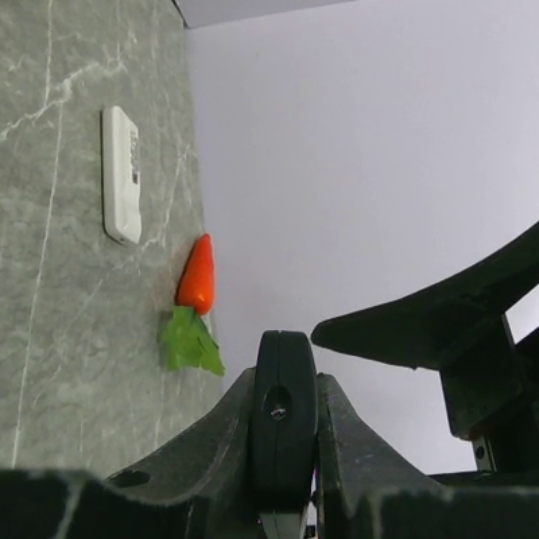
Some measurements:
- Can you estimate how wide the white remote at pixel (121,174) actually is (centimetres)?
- Probably around 3.7 centimetres.
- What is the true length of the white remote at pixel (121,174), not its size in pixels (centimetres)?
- My estimate is 13.5 centimetres.
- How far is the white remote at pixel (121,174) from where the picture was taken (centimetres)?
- Close to 50.0 centimetres.
